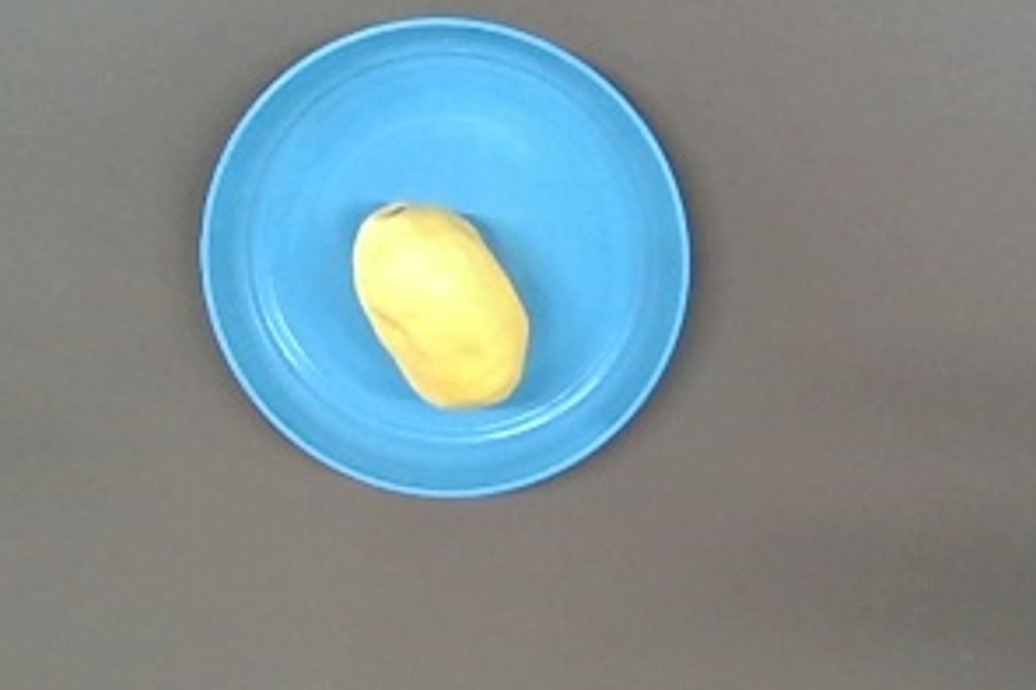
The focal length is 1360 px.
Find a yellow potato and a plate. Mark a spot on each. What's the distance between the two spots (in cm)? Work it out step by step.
Yellow potato: pixel (439, 299), depth: about 52.1 cm
Plate: pixel (453, 110), depth: about 55.5 cm
Difference across the image: about 7.8 cm
Depth difference = 55.5 - 52.1 = 3.4 cm
Straight-line distance = sqrt(difference across the image^2 + depth difference^2) = sqrt(7.8^2 + 3.4^2) = 8.5 cm
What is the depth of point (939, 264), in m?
0.58
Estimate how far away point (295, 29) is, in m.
0.55
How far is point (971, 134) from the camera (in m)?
0.56
